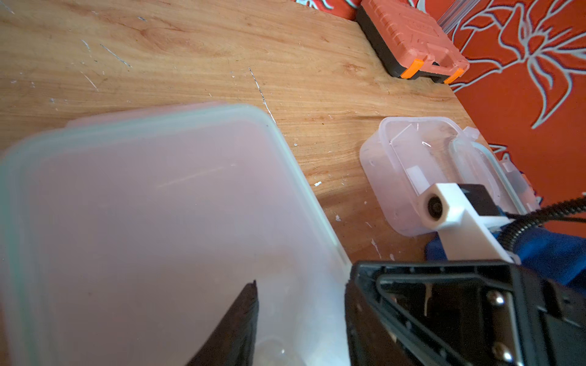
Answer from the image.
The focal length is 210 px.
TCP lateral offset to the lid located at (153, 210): 114mm to the left
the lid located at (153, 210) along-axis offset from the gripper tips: 72mm
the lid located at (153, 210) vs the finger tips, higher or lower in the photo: higher
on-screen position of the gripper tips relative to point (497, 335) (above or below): above
